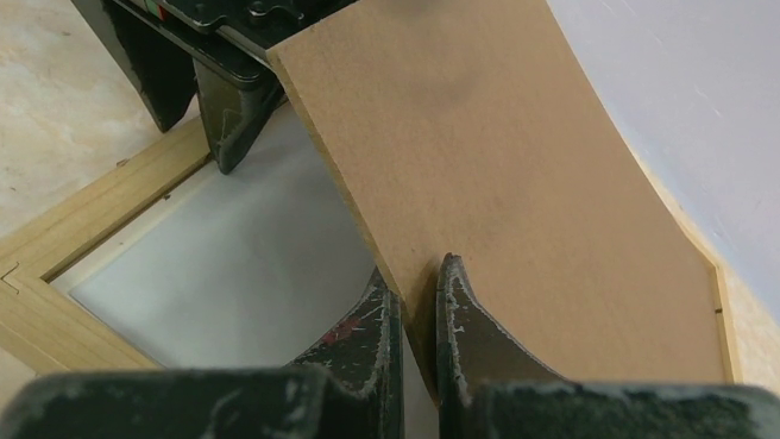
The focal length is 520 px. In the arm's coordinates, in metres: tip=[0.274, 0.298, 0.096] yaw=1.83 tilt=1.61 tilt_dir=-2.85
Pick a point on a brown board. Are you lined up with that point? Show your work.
Brown board: at (427, 51)
Going straight down, the gripper lands at: (300, 366)
Offset right in the image ≈ -0.013 m, after correcting for the viewing angle (in raw pixels, the point is right of the landing spot)
Offset up in the image ≈ 0.082 m
Image right, in the arm's axes = (cos(yaw), sin(yaw)) = (cos(1.83), sin(1.83)) = (-0.256, 0.967)
Image up, in the arm's axes = (-sin(yaw), cos(yaw)) = (-0.967, -0.256)
Move = offset right * image right + offset up * image up = -0.013 * (-0.256, 0.967) + 0.082 * (-0.967, -0.256) = (-0.076, -0.034) m
Goal = tip + move = (0.274, 0.298) + (-0.076, -0.034) = (0.198, 0.264) m
Length of the move = sqrt((-0.076)^2 + (-0.034)^2) = 0.083 m
Lined up (within 0.02 m)? 0.083 >= 0.02, so no
